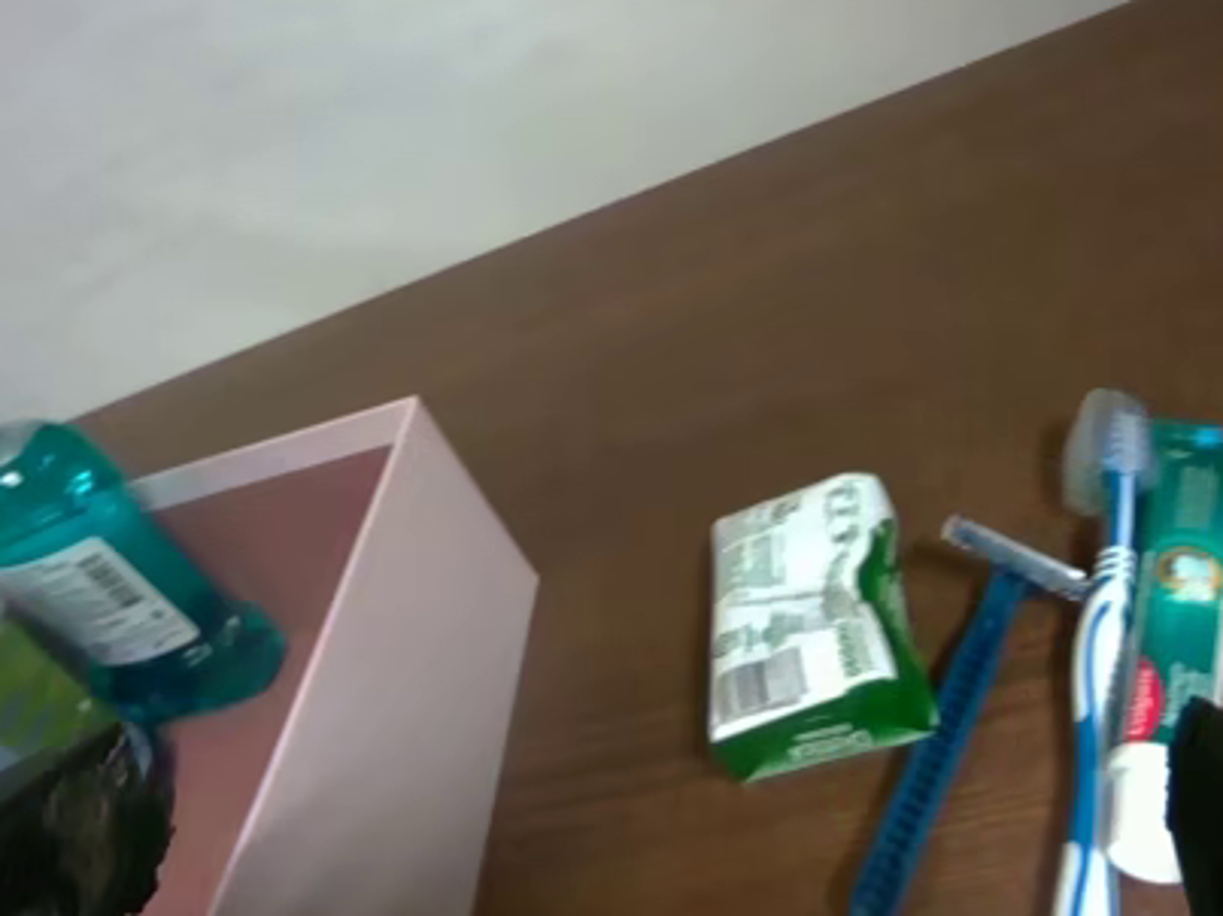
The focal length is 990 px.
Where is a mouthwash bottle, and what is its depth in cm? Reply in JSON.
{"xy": [13, 505], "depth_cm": 31.6}
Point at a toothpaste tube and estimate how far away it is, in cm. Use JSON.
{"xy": [1203, 505], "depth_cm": 26.6}
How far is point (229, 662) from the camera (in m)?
0.371
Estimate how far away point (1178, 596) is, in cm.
24.2
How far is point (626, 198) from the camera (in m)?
0.622
